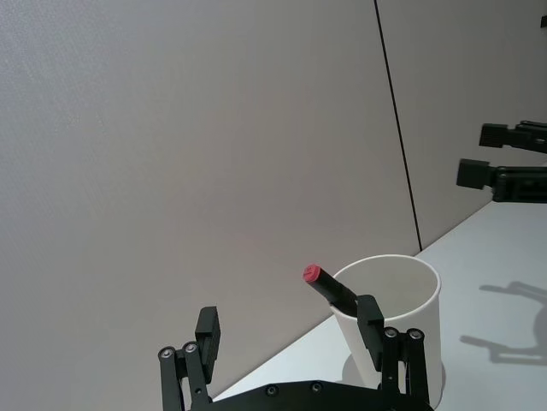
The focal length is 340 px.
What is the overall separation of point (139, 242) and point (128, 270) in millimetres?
26

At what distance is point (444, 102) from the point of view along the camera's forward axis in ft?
1.60

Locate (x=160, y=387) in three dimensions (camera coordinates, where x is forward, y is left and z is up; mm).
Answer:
(328, 113, -183)

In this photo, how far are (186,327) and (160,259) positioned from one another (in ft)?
0.25

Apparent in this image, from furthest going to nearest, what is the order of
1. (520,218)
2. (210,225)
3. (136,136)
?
(520,218) > (210,225) > (136,136)

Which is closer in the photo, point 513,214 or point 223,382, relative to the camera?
point 223,382

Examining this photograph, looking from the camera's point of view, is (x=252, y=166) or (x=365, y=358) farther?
(x=252, y=166)

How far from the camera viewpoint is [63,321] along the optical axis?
28.1cm

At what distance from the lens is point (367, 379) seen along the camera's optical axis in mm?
282

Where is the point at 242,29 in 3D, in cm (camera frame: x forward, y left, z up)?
(32.9, 3.2, 16.8)

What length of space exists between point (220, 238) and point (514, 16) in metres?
0.59

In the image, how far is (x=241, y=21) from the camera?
0.33 meters

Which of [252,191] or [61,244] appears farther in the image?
[252,191]

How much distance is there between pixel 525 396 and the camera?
26.9cm

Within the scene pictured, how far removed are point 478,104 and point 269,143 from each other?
0.38 meters

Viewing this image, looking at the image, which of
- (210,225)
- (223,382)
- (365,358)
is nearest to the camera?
(365,358)

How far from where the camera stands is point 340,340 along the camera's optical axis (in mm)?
386

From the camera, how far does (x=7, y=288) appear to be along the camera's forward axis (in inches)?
10.21

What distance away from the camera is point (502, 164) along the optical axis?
585 millimetres

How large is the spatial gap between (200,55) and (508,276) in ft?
1.40

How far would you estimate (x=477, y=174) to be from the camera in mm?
229

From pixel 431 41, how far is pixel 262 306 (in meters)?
0.41

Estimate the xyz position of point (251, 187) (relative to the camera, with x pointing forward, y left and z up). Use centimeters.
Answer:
(35.5, 2.5, 1.4)
